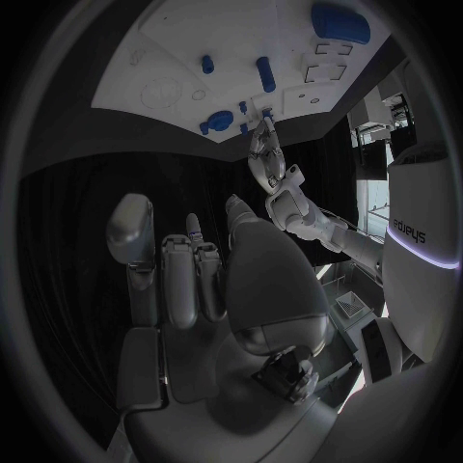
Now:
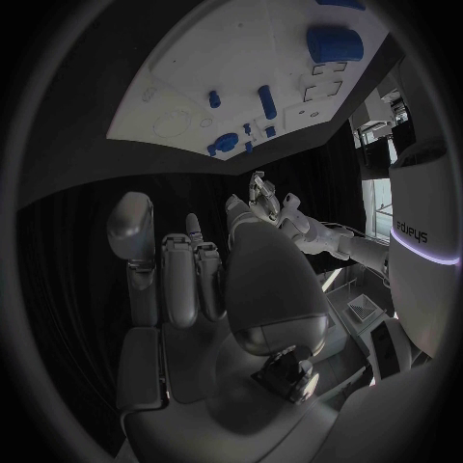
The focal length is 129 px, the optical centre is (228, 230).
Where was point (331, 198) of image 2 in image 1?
[325, 193]
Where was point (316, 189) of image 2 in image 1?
[311, 183]
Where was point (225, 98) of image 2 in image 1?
[219, 65]
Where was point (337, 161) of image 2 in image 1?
[333, 157]
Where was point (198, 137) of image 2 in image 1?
[189, 112]
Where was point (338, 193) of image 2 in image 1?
[332, 189]
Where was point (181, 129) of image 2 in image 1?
[172, 101]
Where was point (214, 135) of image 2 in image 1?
[207, 111]
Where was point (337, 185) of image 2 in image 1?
[331, 181]
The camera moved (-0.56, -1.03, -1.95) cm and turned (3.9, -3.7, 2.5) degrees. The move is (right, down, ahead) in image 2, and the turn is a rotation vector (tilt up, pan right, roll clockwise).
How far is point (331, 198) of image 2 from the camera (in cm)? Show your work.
Same point in image 1: (325, 193)
Lens distortion: too large to triangulate
Estimated depth ≈ 120.6 cm
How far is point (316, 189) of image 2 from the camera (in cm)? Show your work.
Same point in image 1: (311, 183)
Lens distortion: too large to triangulate
Estimated depth ≈ 126.0 cm
